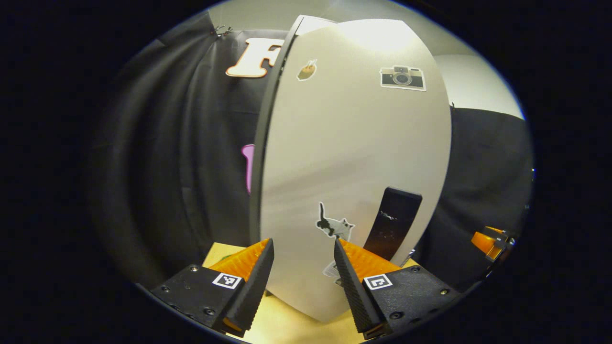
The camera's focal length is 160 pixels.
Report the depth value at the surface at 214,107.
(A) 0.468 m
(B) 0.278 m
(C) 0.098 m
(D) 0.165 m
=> (A)
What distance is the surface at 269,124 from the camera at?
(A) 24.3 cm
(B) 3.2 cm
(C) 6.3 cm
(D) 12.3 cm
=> (A)
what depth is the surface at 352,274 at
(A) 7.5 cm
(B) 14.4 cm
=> (A)
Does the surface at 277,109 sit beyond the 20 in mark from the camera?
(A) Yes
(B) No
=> (B)
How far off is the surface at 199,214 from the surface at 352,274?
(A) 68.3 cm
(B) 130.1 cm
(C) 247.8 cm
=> (A)
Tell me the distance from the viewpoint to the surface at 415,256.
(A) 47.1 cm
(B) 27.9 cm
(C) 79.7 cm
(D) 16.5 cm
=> (A)
